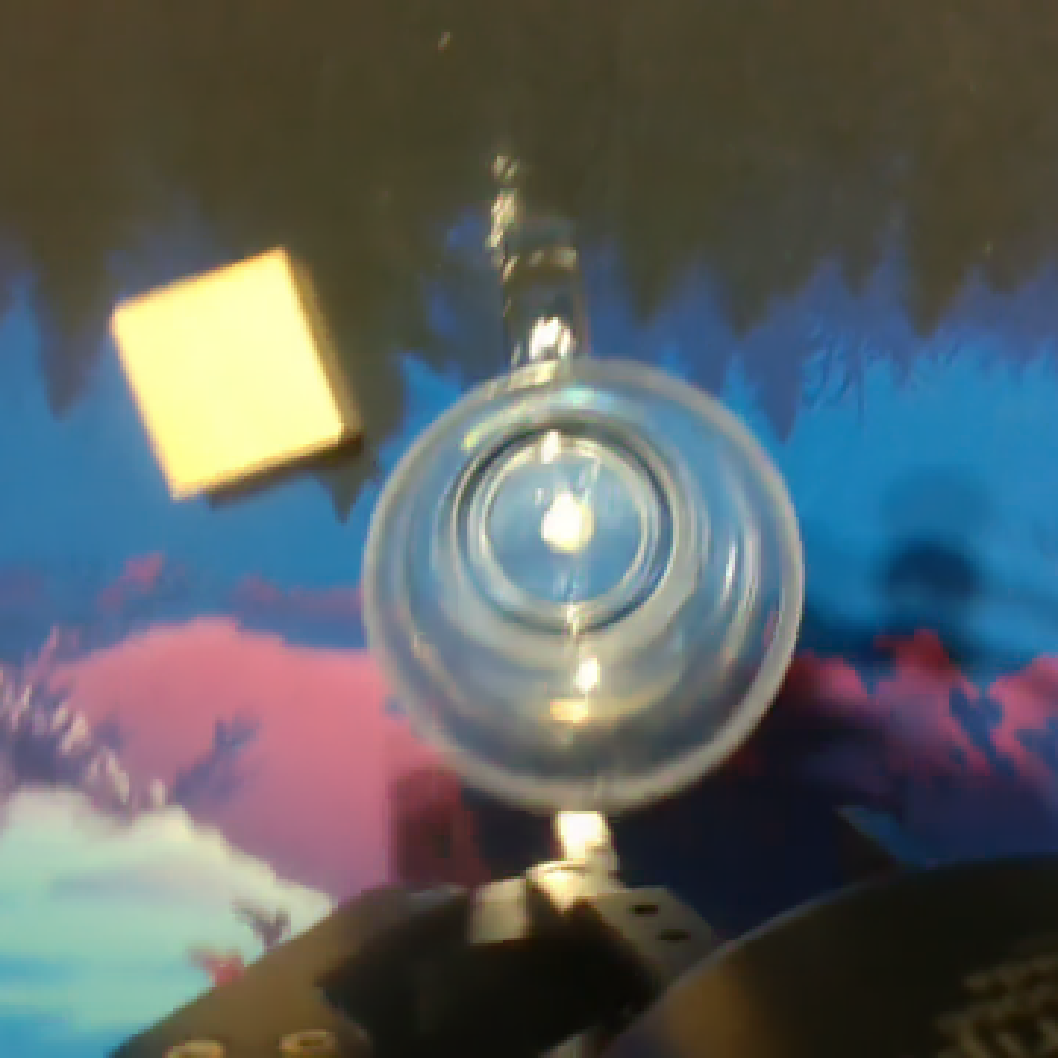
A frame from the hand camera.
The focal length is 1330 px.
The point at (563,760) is 120 mm above the table.
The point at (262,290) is 47 mm above the table.
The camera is 402 mm above the table.
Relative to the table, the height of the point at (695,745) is 123 mm.
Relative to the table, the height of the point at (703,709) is 122 mm.
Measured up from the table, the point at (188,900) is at 0 mm.
